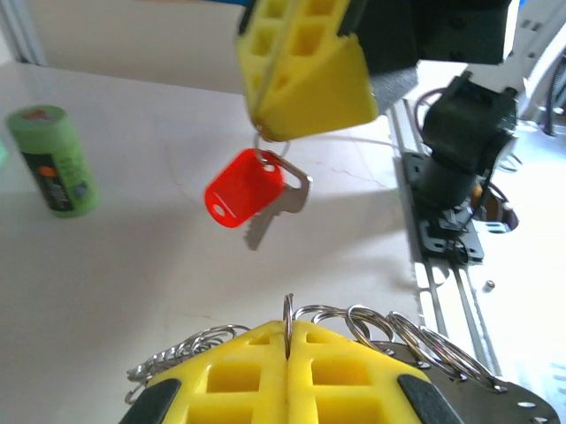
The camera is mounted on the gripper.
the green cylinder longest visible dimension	0.116m.
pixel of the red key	(x=243, y=190)
